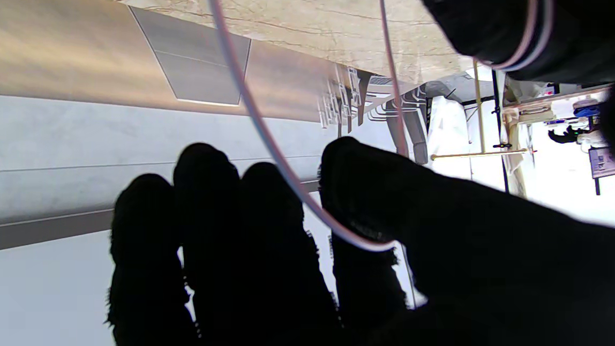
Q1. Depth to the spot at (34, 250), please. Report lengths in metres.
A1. 0.331 metres

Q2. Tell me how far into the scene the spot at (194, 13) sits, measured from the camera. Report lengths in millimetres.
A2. 425 millimetres

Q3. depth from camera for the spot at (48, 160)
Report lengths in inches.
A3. 13.8 inches

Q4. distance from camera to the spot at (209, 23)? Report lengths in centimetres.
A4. 46.2 centimetres

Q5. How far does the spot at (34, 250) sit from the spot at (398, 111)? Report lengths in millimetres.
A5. 1106 millimetres

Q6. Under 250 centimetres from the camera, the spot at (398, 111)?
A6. yep

